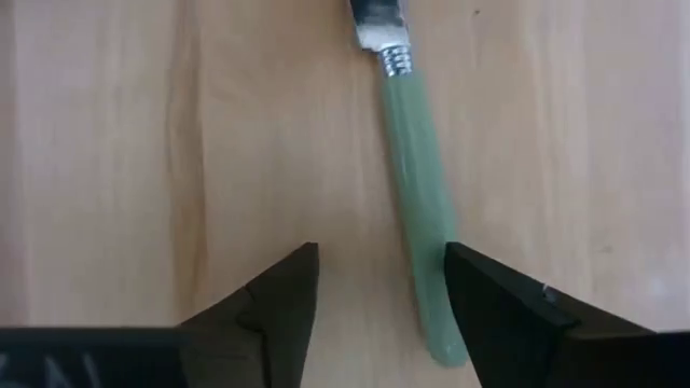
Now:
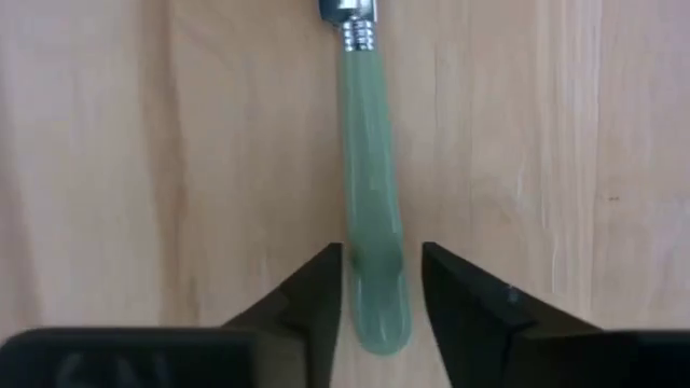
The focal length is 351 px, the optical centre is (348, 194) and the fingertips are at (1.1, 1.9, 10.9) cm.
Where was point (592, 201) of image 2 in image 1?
[588, 249]
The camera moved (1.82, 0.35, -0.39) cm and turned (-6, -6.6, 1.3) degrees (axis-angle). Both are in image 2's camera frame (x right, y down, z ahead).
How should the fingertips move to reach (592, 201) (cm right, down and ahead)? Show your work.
In image 1: (588, 249)
Lens distortion: small
Corrected for the turn = (588, 249) rotated by (6, 6.6, -1.3) degrees = (651, 209)
Shift in x = 651 − 592 = 59 px
Pixels from centre = 651 − 348 = 303 px
Depth = (focal length × move right − pixels from centre × move ahead) / shift = (351 × 1.82 − 303 × (-0.39)) / 59 = (638.82 − (-118.17)) / 59 = 756.99 / 59 = 12.8 cm
Right of the camera = (x − centre x) × depth / focal length = (592 − 348) × 12.8 / 351 = 8.9 cm
Down from the camera = (y − centre y) × depth / focal length = (201 − 194) × 12.8 / 351 = 0.3 cm
Offset = (right, down, depth) − fingertips = (8.9, 0.3, 12.8) − (1.1, 1.9, 10.9) = (7.8, -1.6, 1.9) cm
Would closing now pinch that exact spot? no
